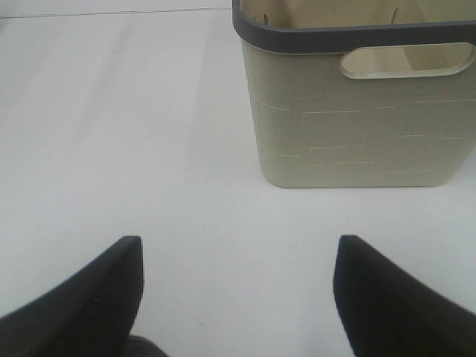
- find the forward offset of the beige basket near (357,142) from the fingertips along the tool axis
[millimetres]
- 239mm forward.
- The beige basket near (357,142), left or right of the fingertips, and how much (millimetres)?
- From here, 120mm right.
